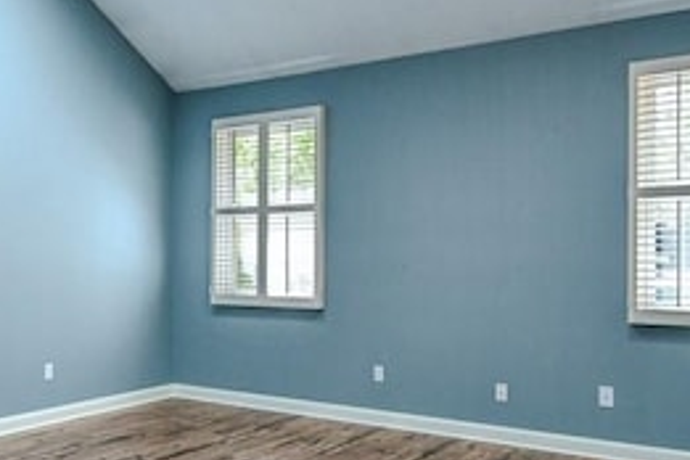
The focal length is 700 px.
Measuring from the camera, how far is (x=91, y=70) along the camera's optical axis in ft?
17.5

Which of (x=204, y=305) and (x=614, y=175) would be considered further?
(x=204, y=305)

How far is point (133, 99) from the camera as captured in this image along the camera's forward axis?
5782mm

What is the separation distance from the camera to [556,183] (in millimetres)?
4835

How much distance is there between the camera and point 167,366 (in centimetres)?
605

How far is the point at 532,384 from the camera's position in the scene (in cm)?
481

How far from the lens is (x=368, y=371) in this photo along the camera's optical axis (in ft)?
17.5

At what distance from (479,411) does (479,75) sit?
2307 millimetres

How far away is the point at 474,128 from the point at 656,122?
109 centimetres

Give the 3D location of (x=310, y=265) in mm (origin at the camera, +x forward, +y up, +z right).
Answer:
(5639, -296, -318)

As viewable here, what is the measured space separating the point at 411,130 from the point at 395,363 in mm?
1714

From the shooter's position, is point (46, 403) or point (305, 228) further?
point (305, 228)

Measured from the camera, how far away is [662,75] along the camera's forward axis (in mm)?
4608

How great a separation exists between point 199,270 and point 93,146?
1.42m

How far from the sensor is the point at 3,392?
448 centimetres

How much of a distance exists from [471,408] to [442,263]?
102 centimetres

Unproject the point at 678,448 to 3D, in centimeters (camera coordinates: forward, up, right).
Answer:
(443, -129, 189)

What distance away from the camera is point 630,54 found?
4.70 meters

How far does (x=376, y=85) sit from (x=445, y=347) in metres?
2.01

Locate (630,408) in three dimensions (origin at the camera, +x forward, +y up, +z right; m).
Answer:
(4.56, -1.10, 1.68)
